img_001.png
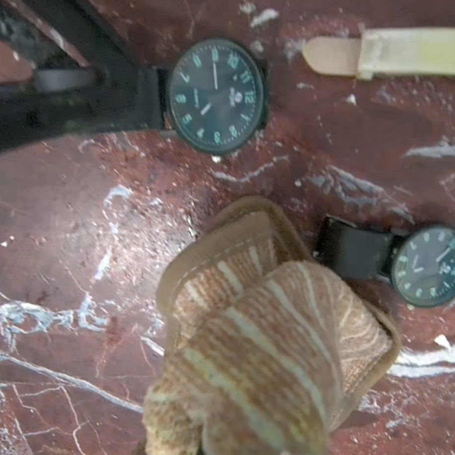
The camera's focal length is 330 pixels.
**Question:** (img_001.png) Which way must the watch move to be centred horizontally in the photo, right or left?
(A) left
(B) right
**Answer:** A

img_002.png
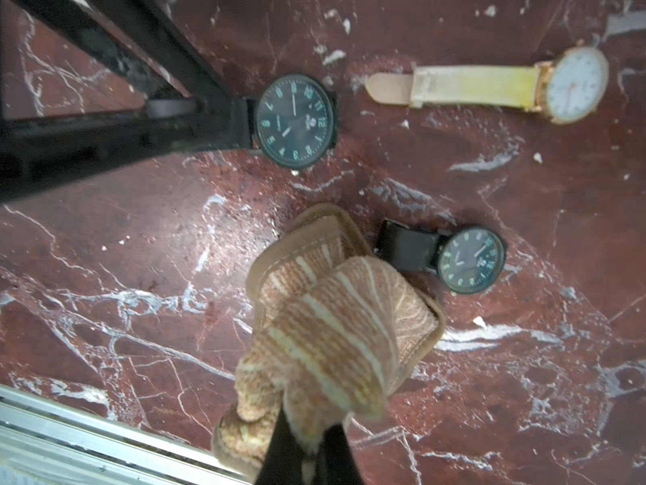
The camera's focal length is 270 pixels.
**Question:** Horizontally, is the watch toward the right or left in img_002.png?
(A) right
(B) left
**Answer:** A

